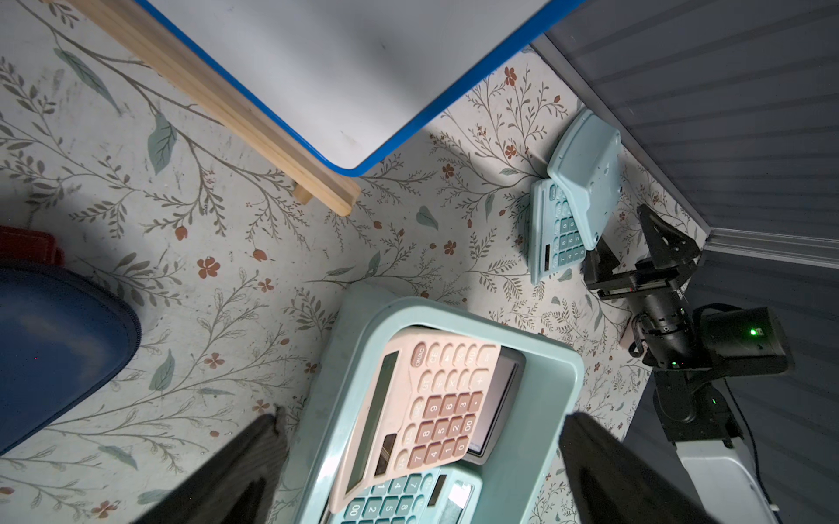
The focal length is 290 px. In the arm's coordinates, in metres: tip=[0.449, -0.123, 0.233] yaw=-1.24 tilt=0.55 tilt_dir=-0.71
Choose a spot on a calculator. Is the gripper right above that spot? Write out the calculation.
Calculator: pixel (424, 401)
Going straight down, the gripper lands at: (313, 276)
Gap right in the picture: about 0.059 m
Gap up in the picture: about -0.076 m
Picture right, in the arm's axes = (cos(yaw), sin(yaw)) = (cos(-1.24), sin(-1.24)) = (0.325, -0.946)
Picture up, in the arm's axes = (-sin(yaw), cos(yaw)) = (0.946, 0.325)
Move = gap right * picture right + gap up * picture up = 0.059 * (0.325, -0.946) + (-0.076) * (0.946, 0.325) = (-0.053, -0.081) m
Goal = tip + move = (0.449, -0.123) + (-0.053, -0.081) = (0.396, -0.204) m
Distance to move = sqrt((-0.053)^2 + (-0.081)^2) = 0.097 m
Lined up (within 0.02 m)? 0.097 >= 0.02, so no
